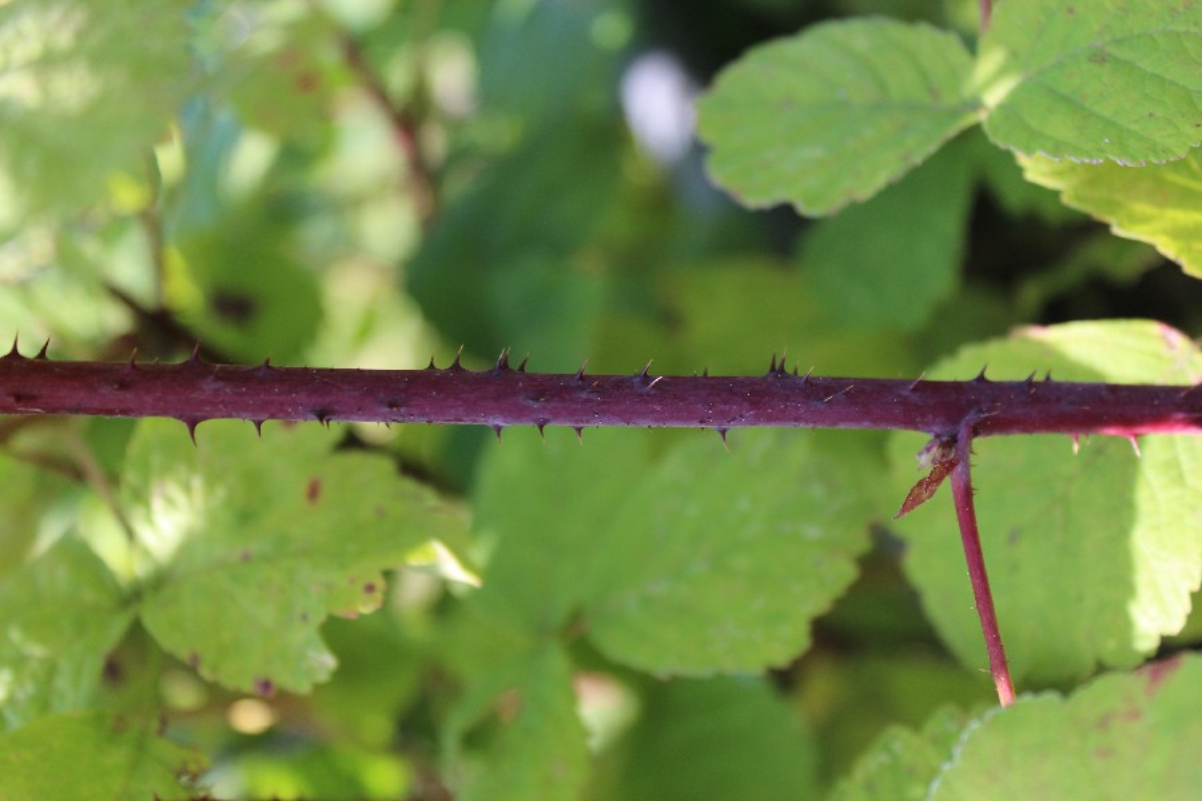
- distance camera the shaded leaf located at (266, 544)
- 0.249 meters
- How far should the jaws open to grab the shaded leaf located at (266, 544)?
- 0.042 meters
